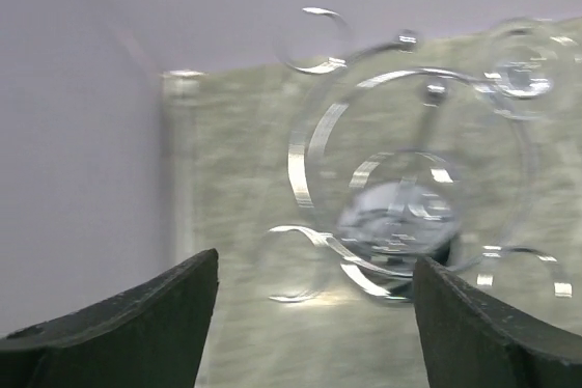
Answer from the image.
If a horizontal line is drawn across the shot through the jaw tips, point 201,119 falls above it.
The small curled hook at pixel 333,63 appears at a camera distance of 54.2 centimetres.
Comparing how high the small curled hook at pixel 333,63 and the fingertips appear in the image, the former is higher.
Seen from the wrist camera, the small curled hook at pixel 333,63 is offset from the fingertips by 0.4 centimetres right.
